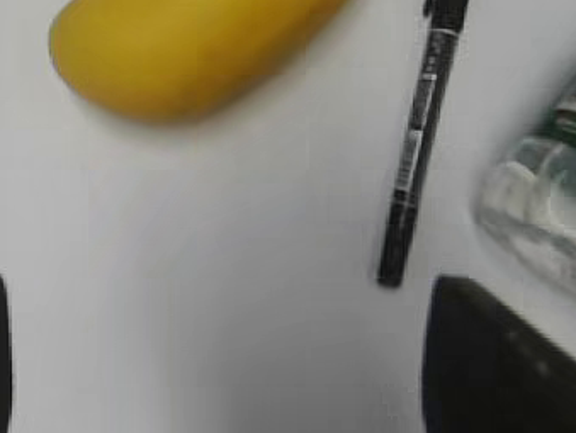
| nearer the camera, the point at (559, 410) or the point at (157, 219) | The point at (559, 410) |
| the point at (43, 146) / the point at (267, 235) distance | 8.5 centimetres |
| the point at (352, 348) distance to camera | 29.4 centimetres |
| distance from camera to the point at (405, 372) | 29.6 centimetres |
